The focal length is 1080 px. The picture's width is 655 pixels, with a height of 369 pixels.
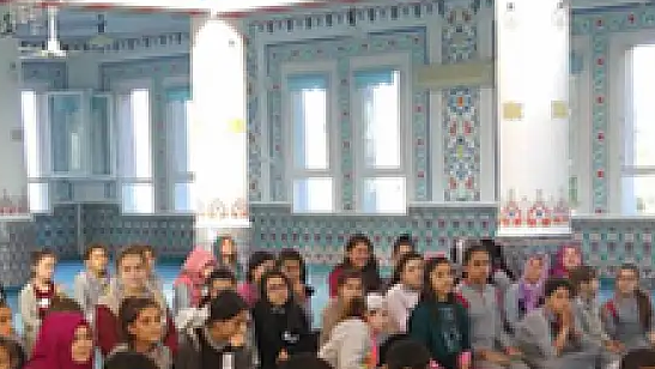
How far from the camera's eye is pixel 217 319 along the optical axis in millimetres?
4332

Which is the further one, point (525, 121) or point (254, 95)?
point (254, 95)

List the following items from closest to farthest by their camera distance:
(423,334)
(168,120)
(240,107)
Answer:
(423,334) < (240,107) < (168,120)

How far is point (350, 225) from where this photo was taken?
10.6 m

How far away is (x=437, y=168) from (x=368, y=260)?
13.4 ft

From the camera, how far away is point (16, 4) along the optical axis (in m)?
4.89

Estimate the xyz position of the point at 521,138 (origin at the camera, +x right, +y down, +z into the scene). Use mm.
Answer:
(1163, -277, 6492)

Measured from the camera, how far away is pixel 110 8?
24.8 feet

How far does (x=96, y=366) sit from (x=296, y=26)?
5.69m

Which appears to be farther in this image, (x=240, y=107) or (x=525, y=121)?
(x=240, y=107)

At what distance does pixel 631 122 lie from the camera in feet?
29.0

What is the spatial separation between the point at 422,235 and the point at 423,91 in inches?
52.5

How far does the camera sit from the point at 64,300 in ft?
15.0

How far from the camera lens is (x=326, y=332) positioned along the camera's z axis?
5.17m

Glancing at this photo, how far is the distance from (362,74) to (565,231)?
4280 mm

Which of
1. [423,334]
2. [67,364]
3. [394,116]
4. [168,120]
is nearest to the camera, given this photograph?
[67,364]

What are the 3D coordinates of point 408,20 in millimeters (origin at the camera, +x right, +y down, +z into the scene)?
(761, -1531, 10076)

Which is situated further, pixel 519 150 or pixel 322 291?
pixel 322 291

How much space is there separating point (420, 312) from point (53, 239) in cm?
892

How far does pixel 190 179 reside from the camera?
12.1 meters

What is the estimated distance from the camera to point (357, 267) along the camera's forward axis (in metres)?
5.89

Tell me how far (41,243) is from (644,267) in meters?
7.28

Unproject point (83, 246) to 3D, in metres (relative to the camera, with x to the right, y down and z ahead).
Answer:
(-2.98, 0.75, 13.13)
